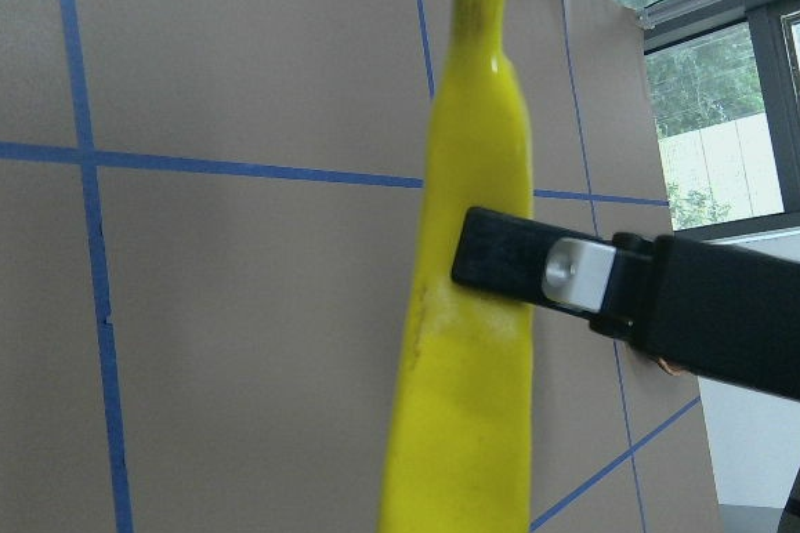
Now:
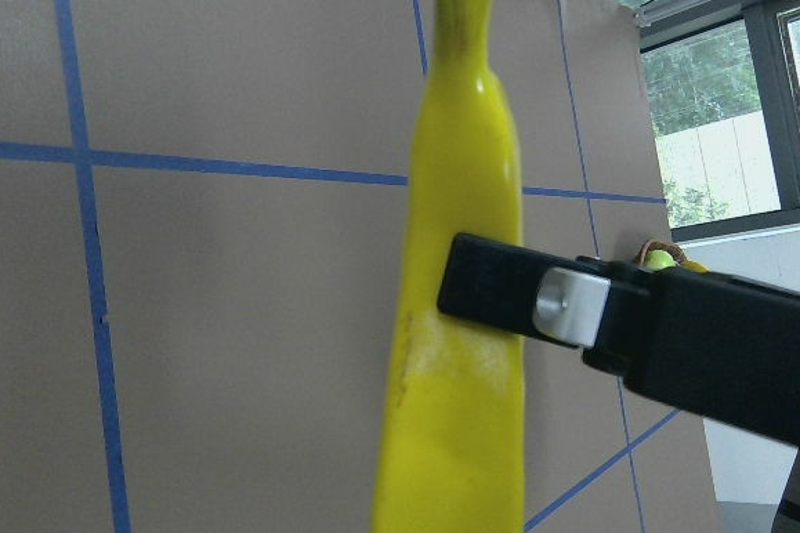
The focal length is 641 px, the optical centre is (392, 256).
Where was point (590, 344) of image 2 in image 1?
moved
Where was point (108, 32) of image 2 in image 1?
[113, 33]
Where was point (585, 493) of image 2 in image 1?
[587, 495]
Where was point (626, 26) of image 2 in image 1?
[630, 28]
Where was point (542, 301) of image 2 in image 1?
moved
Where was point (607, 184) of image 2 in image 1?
[610, 186]
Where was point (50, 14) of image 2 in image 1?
[56, 15]
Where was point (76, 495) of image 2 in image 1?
[80, 495]
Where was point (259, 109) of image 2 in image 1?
[263, 110]
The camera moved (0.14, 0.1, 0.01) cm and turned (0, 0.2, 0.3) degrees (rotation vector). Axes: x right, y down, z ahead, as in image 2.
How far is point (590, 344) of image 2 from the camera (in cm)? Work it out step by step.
In image 1: it moved, so can't triangulate
Estimated depth ~ 15.8 cm
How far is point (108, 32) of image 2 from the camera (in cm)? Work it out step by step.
In image 1: (113, 33)
Lens distortion: small
Without the rotation = (113, 33) rotated by (0, -0.2, -0.3) degrees = (109, 34)
Parallax in y = 34 - 32 = 2 px, too small to triangulate
Estimated depth ~ 42.8 cm
